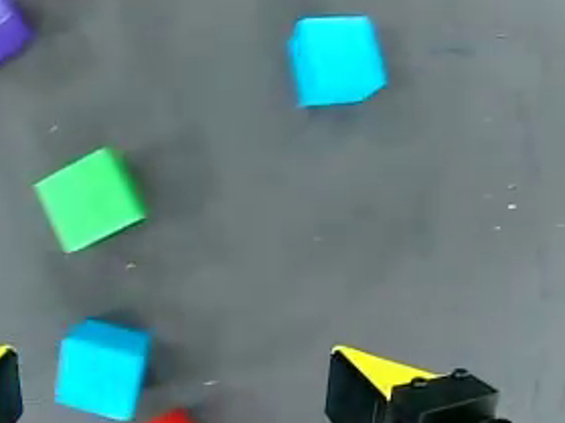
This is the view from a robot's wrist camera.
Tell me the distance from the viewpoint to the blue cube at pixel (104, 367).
Approx. 141 mm

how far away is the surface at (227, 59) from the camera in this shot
Approx. 183 mm

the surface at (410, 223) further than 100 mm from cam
Yes

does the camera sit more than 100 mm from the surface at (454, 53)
Yes

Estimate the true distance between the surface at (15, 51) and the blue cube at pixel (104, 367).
Approx. 151 mm

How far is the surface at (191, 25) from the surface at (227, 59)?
Approx. 24 mm

